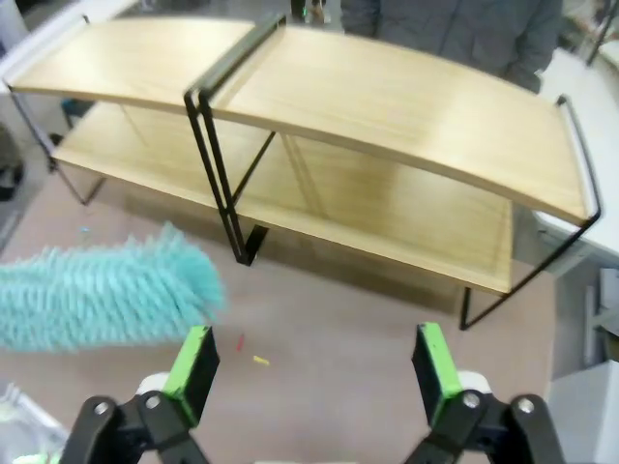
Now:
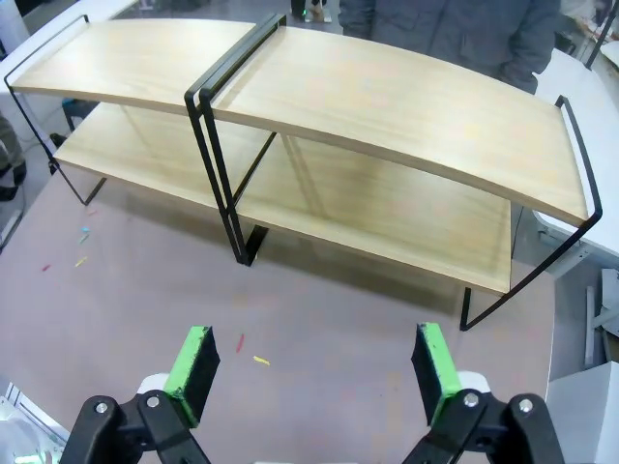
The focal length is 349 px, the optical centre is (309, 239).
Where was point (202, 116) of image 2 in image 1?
[201, 115]
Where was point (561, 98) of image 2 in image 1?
[563, 96]
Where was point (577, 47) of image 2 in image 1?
[577, 47]
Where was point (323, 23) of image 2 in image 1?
[323, 24]
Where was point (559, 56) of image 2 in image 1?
[561, 55]
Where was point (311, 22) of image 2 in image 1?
[311, 23]
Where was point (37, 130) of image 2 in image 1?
[36, 130]
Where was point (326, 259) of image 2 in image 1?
[326, 259]
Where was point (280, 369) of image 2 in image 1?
[281, 370]
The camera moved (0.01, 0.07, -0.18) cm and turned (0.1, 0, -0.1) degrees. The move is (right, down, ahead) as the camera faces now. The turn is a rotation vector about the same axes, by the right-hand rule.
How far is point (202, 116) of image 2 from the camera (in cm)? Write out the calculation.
Same point in image 1: (201, 115)
Lens distortion: too large to triangulate
Depth by eye ≈ 33.9 cm
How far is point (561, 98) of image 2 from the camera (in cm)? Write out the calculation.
Same point in image 1: (563, 96)
Lens distortion: too large to triangulate
Depth by eye ≈ 34.9 cm
